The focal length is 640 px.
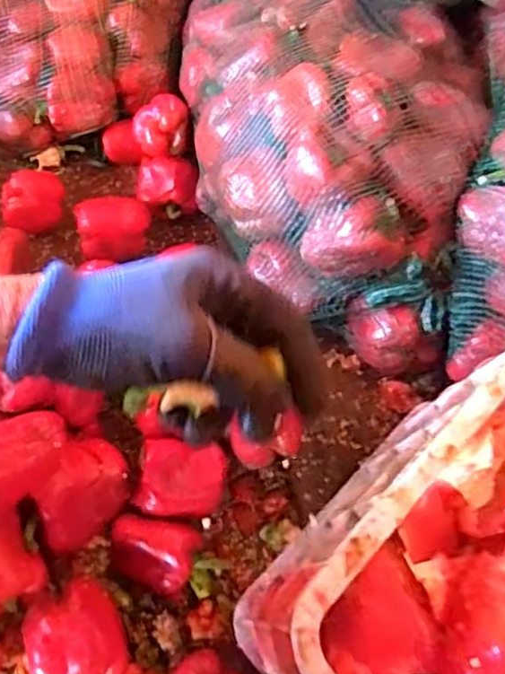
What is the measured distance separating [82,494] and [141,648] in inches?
6.45

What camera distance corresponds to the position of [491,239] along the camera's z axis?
77.0cm

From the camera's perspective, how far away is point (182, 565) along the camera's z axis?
2.356 ft

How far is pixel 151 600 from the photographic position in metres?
0.738

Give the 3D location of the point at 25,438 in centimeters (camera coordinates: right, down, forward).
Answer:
(-24.3, 10.6, 67.3)

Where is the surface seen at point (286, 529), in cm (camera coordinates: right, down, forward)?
(2.8, 21.2, 80.3)

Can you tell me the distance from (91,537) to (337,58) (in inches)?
25.86

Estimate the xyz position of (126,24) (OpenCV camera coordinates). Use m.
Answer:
(-0.193, -0.487, 0.916)

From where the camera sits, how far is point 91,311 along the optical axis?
292mm

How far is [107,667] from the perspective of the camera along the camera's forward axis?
0.643 meters

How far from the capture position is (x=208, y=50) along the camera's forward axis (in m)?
0.912

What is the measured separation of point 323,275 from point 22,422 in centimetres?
39.2

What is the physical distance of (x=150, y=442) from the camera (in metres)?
0.761

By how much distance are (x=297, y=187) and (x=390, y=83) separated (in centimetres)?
17.7

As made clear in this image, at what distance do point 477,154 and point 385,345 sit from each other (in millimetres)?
251

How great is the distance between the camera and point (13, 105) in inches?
35.86

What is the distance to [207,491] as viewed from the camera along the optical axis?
74.5 cm
